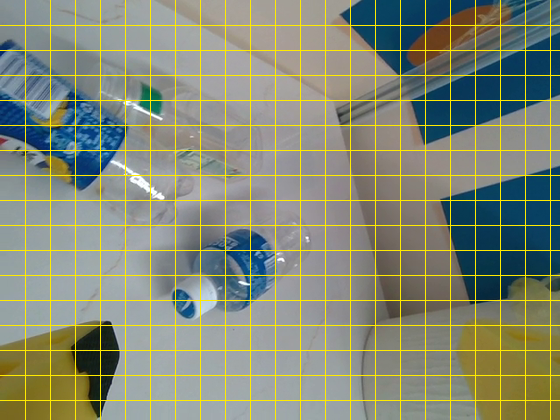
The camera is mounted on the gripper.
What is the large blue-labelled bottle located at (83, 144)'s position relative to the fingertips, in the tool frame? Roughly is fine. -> 5 in to the left, 1 in up and 5 in forward
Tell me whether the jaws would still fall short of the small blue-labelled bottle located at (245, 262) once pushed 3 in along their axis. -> yep
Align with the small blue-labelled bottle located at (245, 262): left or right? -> left
